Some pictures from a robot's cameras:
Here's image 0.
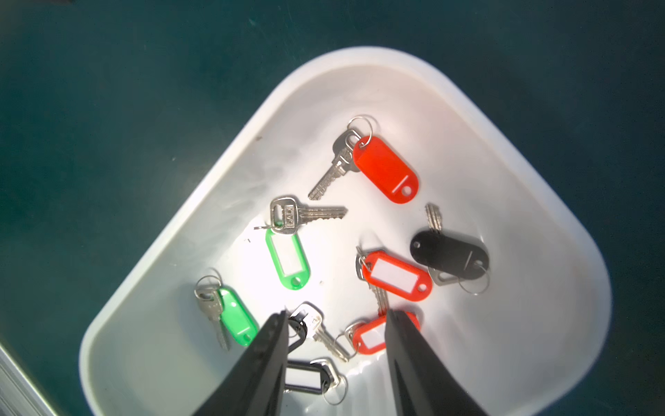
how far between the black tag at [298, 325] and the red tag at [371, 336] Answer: 5.3 centimeters
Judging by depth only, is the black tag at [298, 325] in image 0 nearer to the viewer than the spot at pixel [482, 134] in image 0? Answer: no
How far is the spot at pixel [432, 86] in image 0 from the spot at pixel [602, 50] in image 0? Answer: 12.5 centimeters
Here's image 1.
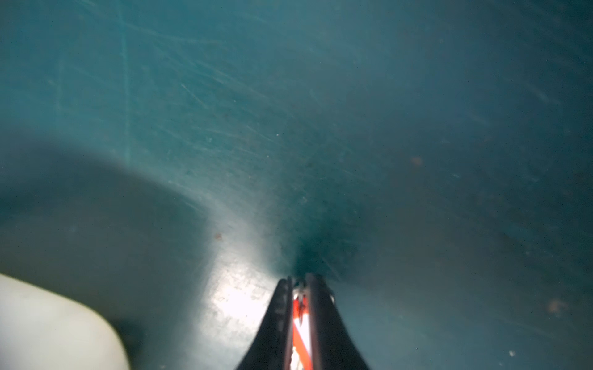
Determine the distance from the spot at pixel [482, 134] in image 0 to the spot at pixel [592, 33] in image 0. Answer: 11.0 centimeters
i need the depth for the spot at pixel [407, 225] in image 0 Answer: 15.5 centimeters
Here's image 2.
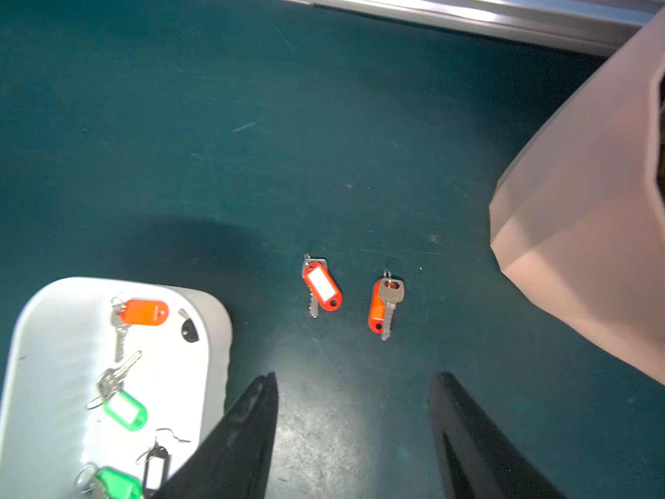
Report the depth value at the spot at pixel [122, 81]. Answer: 32.1 centimeters
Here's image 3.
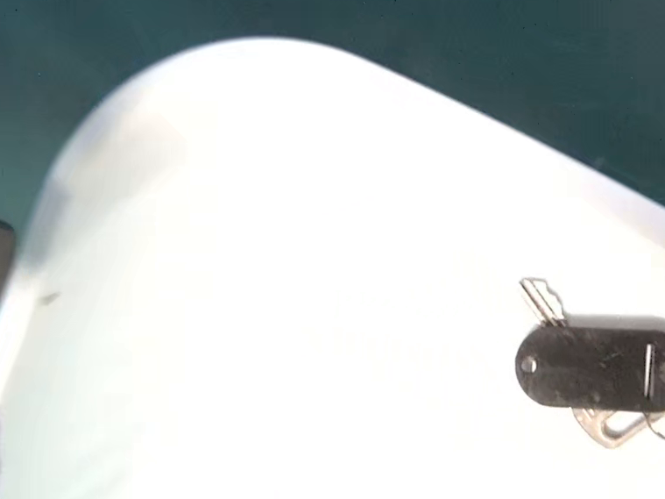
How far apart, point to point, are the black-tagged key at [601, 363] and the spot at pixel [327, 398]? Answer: 8.1 centimeters
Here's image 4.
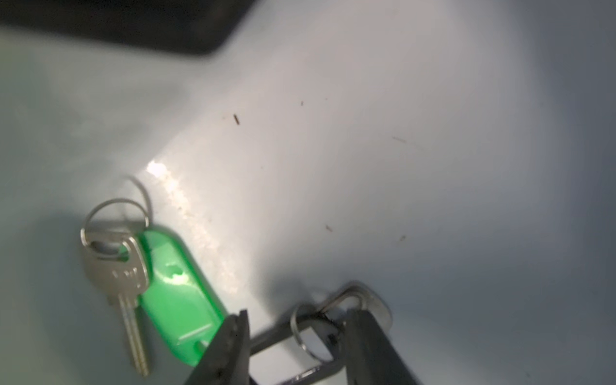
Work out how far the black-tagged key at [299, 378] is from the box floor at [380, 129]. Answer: 8.2 centimeters
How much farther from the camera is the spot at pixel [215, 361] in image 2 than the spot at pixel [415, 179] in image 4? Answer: 14.3 centimeters
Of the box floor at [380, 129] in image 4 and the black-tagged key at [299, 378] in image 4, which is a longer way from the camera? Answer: the black-tagged key
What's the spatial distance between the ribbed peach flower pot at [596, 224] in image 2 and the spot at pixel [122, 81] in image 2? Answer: 43.8 centimeters
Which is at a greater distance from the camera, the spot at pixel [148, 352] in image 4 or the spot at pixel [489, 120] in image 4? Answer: the spot at pixel [148, 352] in image 4
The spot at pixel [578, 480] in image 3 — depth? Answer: 15.9 centimeters
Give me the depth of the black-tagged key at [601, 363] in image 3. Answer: 14.9 centimeters
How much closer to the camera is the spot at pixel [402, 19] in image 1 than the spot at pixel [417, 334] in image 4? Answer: 2.2 centimeters
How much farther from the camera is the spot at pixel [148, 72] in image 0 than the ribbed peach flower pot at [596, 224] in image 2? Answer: 5.4 centimeters
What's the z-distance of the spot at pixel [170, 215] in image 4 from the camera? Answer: 10.1 centimeters
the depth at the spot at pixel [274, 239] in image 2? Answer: 28.8 centimeters
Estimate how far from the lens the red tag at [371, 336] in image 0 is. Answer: 16.7 centimeters
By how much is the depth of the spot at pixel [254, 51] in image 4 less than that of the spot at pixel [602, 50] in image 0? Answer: 4.5 centimeters
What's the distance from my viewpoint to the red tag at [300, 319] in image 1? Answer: 9.2 centimeters
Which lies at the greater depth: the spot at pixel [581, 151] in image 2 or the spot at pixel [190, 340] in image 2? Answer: the spot at pixel [190, 340] in image 2
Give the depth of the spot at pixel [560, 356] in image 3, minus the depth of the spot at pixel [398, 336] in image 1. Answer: 5.0 centimeters
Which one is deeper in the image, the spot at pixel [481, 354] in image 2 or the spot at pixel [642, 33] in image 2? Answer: the spot at pixel [481, 354] in image 2
